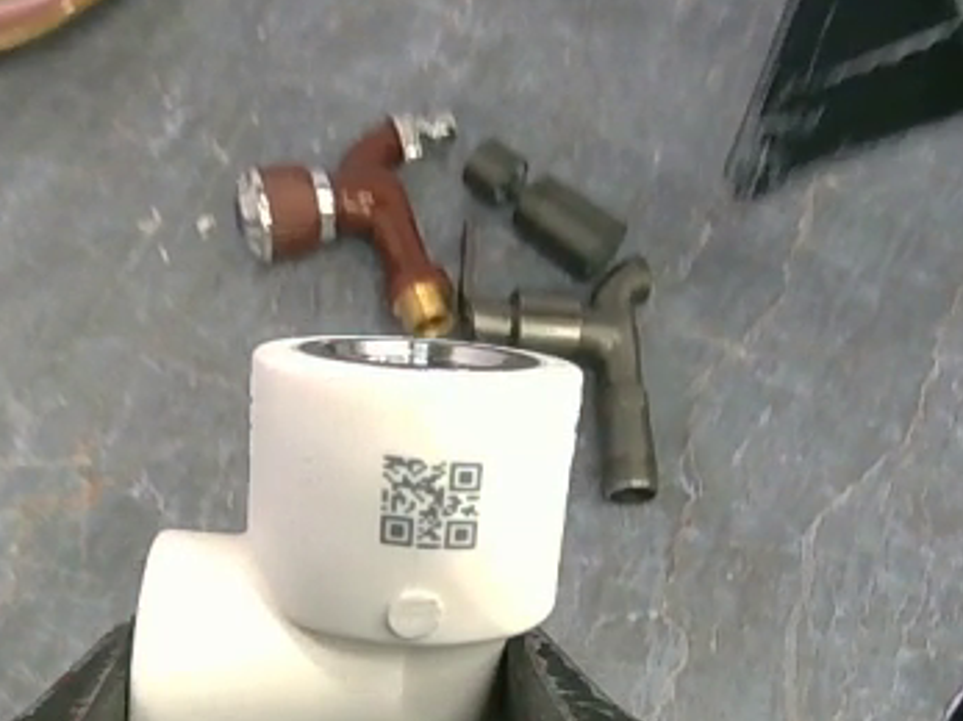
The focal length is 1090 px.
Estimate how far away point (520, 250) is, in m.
0.464
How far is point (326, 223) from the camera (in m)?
0.447
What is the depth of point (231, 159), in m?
0.490
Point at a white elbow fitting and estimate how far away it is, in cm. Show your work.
Pixel: (314, 647)
Endpoints: (152, 552), (551, 604)
Size in pixels = √((551 − 152)² + (604 − 552)²) = 402 px
Actual size ≈ 4.7 cm
Depth = focal length × actual size / size in pixels = 1090 × 4.7 / 402 = 12.7 cm
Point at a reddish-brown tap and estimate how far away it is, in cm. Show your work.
Pixel: (298, 209)
Endpoints: (240, 224), (414, 224)
Size in pixels = 414 − 240 = 174 px
Actual size ≈ 7.2 cm
Depth = focal length × actual size / size in pixels = 1090 × 7.2 / 174 = 45.1 cm
